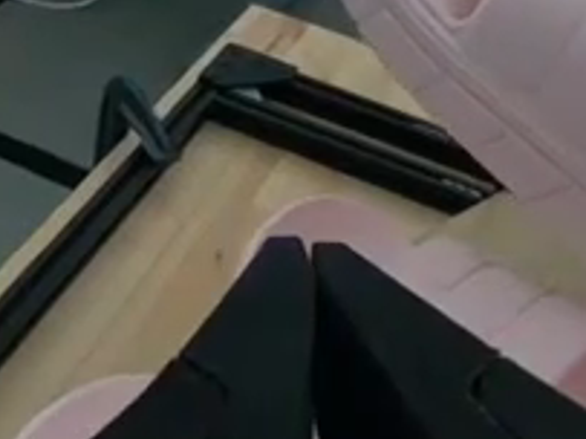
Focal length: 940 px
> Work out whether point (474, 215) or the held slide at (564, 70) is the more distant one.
point (474, 215)
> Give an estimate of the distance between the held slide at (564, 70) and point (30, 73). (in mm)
2052 mm
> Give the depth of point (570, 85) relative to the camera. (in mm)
242 mm
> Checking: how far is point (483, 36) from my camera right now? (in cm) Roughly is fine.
24 cm
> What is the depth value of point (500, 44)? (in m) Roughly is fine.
0.24 m
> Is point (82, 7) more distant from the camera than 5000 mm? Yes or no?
no
